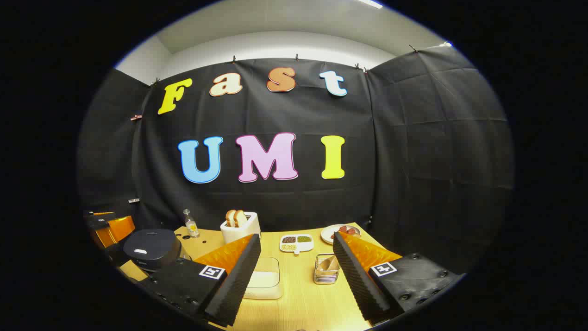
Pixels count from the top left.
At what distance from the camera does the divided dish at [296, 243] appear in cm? Roughly 61.5 cm from the viewpoint.
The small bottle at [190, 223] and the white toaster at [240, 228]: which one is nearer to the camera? The white toaster is the nearer one.
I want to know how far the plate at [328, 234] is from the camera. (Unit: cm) Close to 67.5 cm.
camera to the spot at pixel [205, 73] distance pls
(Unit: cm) About 77.1 cm.
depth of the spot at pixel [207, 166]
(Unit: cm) Its depth is about 79.6 cm.
